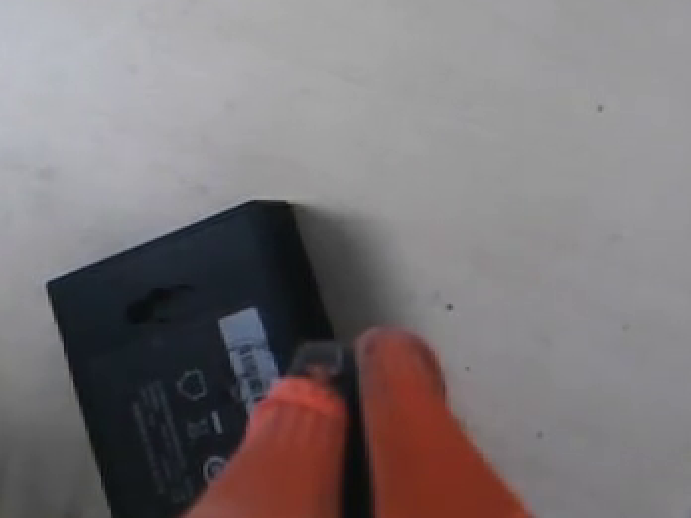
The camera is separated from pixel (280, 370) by 8.0 inches.
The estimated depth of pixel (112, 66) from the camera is 9.4 inches.
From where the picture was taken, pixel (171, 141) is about 9.2 inches away.
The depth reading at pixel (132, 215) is 9.3 inches.
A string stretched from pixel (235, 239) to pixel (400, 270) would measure 1.5 inches.
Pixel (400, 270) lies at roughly 8.6 inches from the camera.
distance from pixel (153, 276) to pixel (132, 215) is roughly 1.3 inches
